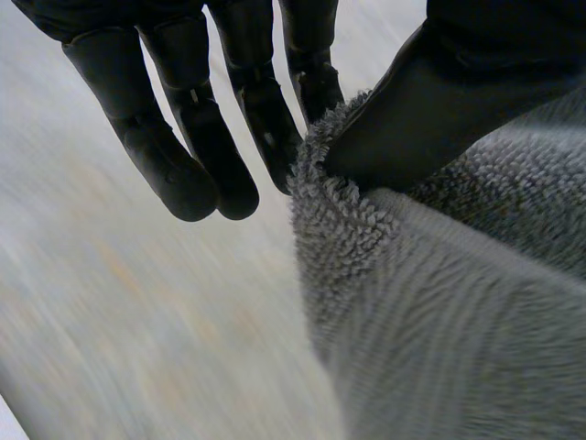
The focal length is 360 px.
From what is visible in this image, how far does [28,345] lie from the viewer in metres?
0.531

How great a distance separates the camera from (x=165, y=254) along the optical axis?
564mm

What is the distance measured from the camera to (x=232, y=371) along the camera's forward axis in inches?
20.62

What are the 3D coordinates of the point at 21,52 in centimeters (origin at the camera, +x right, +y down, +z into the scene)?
(-49.0, -30.6, 64.1)

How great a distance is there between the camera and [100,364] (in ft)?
1.721

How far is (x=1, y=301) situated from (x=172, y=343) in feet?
0.900

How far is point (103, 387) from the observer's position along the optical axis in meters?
0.517

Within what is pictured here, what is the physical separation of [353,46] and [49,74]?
1.809ft

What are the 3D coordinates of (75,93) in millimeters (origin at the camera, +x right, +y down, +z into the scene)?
(-383, -227, 626)

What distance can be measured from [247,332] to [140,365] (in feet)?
0.536

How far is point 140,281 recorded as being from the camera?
0.553 metres

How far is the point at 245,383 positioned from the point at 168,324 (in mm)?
144

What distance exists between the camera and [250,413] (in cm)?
51.1

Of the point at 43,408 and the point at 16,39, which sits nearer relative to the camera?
the point at 43,408

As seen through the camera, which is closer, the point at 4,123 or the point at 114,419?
the point at 114,419

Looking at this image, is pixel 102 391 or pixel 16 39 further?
pixel 16 39

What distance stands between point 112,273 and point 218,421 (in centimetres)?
27.2

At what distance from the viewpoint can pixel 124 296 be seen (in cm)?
54.7

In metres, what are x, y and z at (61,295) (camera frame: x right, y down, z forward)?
(-0.356, 0.111, 0.547)

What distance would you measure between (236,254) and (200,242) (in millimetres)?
62

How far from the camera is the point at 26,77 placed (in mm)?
631
